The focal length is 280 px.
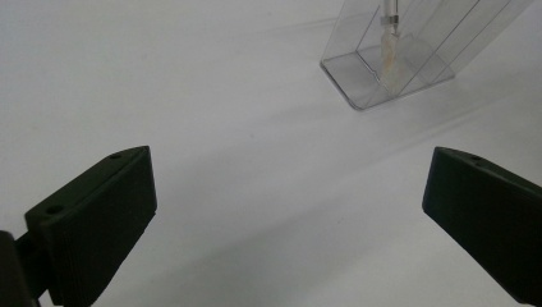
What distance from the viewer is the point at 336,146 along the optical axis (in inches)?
7.89

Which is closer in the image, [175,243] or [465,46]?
[175,243]

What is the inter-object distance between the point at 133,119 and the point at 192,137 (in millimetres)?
41

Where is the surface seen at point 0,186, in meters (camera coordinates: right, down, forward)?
(-0.147, 0.018, 0.150)

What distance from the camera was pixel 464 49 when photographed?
0.702 ft

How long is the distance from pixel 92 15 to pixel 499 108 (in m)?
0.362

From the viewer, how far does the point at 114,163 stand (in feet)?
0.251

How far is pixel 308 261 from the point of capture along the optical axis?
0.516 ft

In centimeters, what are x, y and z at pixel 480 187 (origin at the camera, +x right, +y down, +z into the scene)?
(5.0, 0.8, 6.6)

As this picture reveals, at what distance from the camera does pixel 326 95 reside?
22.4 centimetres

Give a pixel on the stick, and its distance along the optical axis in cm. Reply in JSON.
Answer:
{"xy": [389, 51], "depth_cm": 17.7}

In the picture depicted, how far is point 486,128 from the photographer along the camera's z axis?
0.235 m

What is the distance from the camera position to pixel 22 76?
186mm

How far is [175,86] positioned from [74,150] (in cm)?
7.7

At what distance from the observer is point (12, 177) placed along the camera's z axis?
15.3cm

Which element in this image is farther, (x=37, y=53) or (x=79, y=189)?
(x=37, y=53)

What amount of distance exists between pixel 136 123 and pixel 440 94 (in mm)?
251

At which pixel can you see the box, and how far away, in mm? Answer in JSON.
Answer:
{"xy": [357, 70], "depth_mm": 235}
